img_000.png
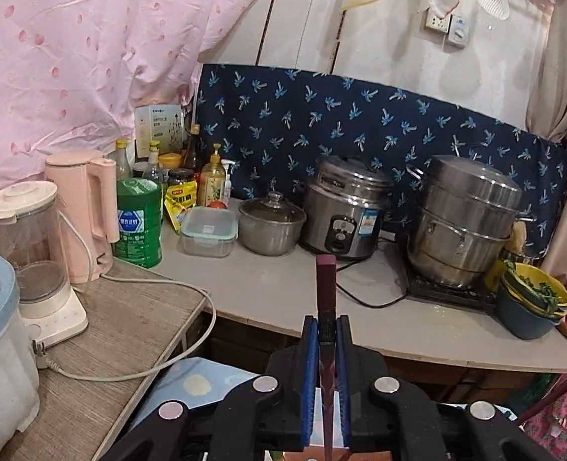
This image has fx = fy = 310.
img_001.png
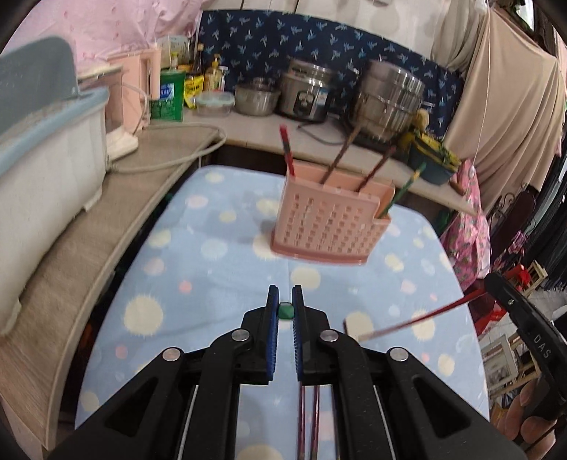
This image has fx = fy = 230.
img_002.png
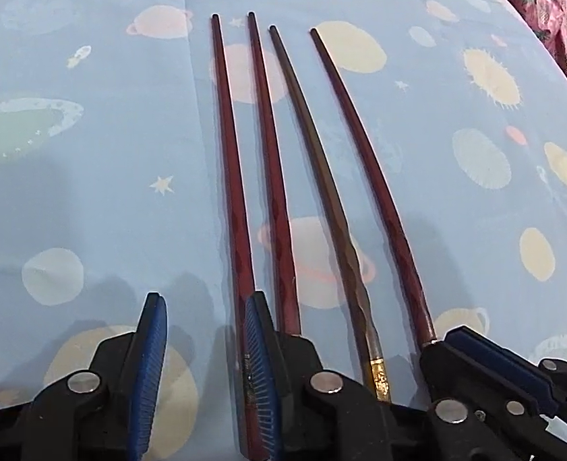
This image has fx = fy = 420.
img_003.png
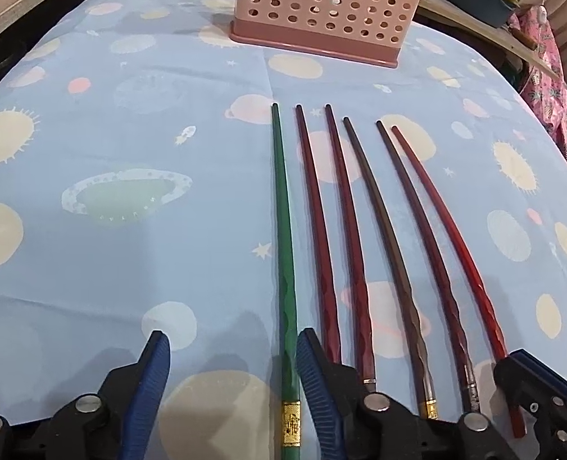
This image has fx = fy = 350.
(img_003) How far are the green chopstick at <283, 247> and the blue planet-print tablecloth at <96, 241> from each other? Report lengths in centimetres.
9.7 centimetres
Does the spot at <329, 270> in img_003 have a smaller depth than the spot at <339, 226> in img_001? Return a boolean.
true
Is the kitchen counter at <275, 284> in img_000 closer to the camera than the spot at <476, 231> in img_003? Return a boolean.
false
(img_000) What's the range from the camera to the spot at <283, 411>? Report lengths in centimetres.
7.1 centimetres
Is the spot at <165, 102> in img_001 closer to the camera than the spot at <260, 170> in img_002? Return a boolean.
false
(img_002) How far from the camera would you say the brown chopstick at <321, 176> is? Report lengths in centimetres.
19.6 centimetres
